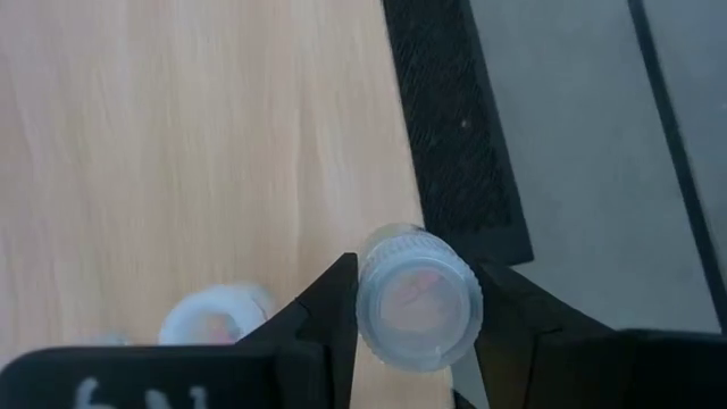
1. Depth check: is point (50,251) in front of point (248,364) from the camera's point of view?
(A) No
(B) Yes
(A)
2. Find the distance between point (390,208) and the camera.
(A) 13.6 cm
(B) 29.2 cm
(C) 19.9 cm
(C)
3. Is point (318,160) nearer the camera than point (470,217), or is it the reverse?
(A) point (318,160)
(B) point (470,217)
(A)
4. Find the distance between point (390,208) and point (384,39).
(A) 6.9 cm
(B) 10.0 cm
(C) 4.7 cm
(B)
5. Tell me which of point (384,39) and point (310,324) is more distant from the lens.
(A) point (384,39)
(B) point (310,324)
(A)
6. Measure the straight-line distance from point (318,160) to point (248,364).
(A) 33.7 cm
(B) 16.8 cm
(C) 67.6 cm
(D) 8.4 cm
(B)
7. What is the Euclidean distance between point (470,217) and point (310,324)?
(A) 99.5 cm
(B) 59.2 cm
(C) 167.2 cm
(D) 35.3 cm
(B)
